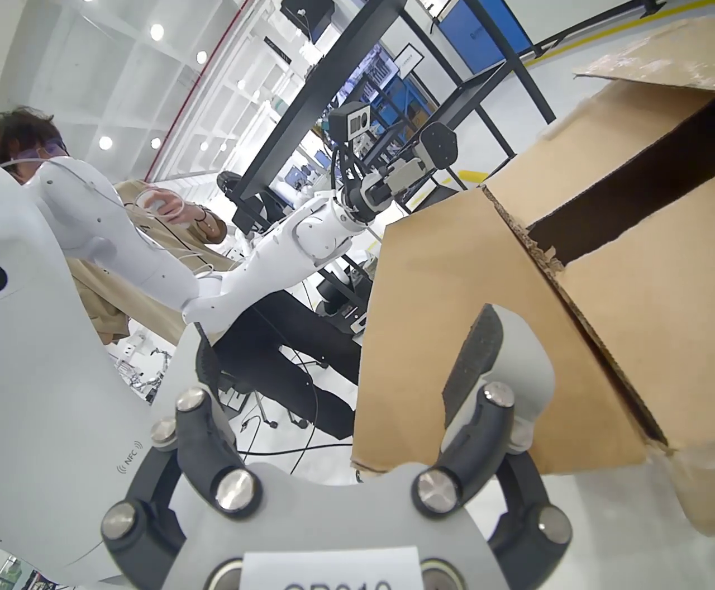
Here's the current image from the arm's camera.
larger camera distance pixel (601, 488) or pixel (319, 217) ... Pixel (319, 217)
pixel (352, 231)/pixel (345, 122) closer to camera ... Pixel (345, 122)
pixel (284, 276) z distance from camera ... 56cm
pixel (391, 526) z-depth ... 6cm
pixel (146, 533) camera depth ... 6cm
